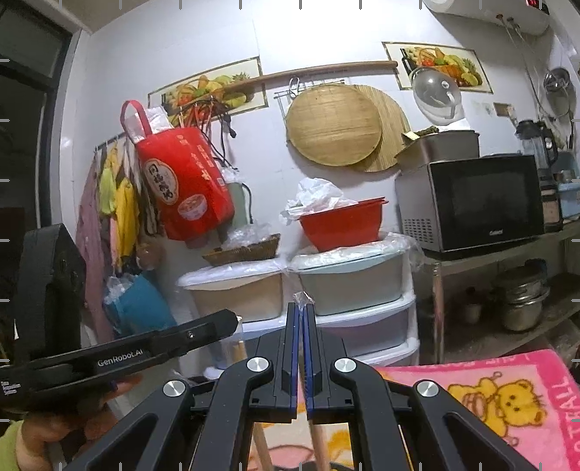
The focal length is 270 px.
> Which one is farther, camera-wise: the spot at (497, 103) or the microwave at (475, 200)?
spot at (497, 103)
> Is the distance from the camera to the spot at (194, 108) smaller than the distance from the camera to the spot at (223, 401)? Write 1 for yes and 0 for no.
0
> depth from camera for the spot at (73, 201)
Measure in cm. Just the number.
114.0
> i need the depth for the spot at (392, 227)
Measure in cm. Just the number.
103.2
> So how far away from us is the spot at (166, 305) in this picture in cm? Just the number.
108.1
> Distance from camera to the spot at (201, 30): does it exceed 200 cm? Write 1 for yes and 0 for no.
0
